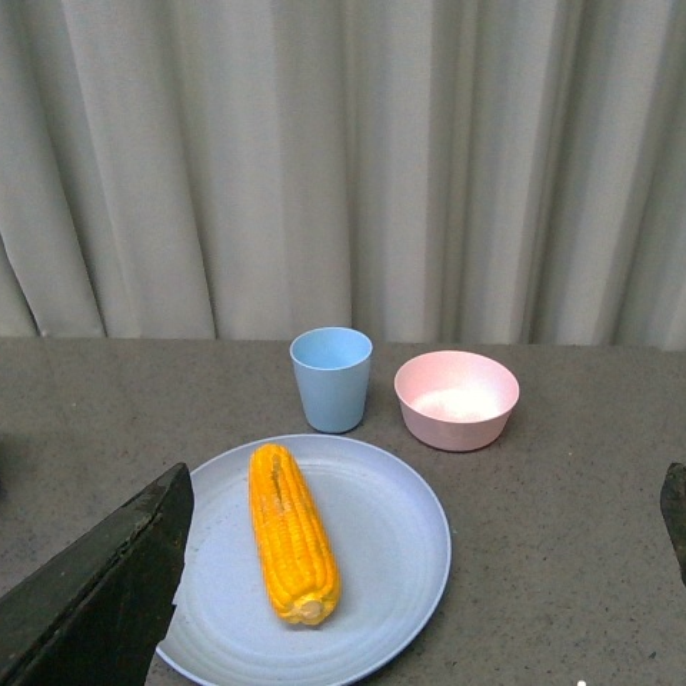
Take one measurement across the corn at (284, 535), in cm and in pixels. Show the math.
True size ≈ 4.5 cm
Opposite edges: (258, 544), (322, 525)
Size in the image = sqrt((322 - 258)^2 + (544 - 525)^2) = 67 px
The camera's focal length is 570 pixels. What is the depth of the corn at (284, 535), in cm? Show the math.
Depth = focal length * true size / size in the image = 570 * 4.5 / 67 = 38.3 cm
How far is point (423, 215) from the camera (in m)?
0.638
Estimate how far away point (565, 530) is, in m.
0.451
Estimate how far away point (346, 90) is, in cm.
59.0
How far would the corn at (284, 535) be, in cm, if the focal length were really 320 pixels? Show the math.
Depth = focal length * true size / size in the image = 320 * 4.5 / 67 = 21.5 cm
